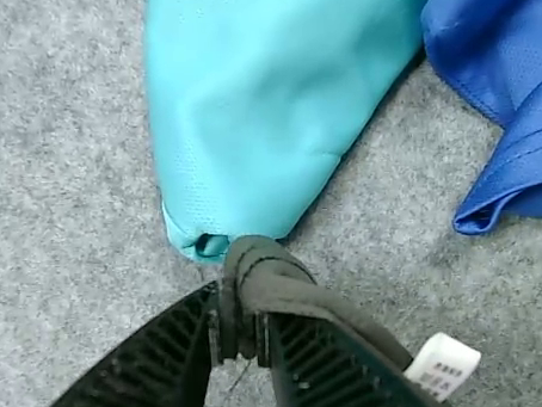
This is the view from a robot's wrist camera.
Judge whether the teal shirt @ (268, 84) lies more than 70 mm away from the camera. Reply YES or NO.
YES

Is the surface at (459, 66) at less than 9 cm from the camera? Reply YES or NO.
NO

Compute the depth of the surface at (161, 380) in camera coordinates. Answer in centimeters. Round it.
It's about 10 cm away.

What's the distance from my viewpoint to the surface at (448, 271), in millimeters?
Approximately 189 mm.

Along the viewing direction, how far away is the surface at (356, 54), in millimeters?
Depth: 171 mm.

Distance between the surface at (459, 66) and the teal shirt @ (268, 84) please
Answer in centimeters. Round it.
They're about 7 cm apart.

